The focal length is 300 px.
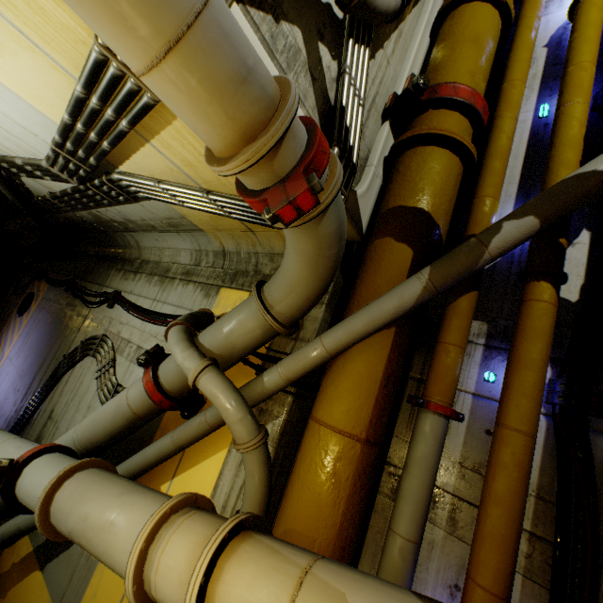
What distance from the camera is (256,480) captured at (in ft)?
8.61

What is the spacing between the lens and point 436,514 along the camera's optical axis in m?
2.48

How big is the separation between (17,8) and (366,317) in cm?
316

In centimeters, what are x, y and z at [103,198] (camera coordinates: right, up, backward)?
(-292, 152, -444)

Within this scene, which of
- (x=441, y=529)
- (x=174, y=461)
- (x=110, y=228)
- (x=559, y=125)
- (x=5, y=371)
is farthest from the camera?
(x=5, y=371)

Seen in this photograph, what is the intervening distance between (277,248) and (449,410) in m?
2.65

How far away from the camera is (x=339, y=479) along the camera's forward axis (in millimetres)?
2361

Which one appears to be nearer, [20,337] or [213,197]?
[213,197]

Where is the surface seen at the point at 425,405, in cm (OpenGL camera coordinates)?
(100, -84, -244)

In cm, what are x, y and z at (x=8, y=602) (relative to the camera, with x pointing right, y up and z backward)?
(-419, -429, -430)

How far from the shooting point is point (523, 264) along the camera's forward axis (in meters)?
2.87

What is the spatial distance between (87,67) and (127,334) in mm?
4449

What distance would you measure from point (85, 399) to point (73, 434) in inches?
78.4

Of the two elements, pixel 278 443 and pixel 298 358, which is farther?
pixel 278 443

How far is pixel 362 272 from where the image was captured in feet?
9.93

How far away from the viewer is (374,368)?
2.57 meters

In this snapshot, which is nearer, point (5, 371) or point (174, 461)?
point (174, 461)

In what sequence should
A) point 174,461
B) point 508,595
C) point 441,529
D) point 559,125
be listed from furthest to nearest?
1. point 174,461
2. point 559,125
3. point 441,529
4. point 508,595

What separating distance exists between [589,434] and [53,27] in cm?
463

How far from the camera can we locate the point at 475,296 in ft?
8.73

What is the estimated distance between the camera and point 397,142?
3.32 meters

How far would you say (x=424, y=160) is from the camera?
10.2 feet

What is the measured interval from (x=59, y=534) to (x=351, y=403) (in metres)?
2.75
